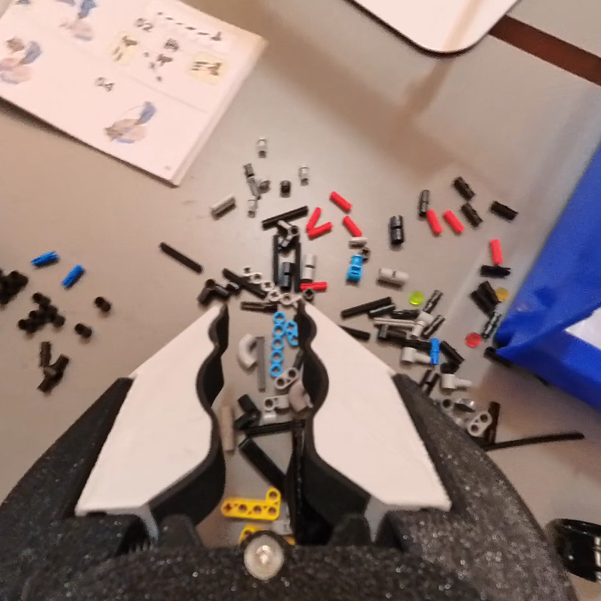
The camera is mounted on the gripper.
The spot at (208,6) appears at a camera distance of 271 mm.
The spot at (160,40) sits 257 mm from the camera.
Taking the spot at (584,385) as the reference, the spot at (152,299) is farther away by 43 mm.
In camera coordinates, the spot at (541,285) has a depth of 194 mm.
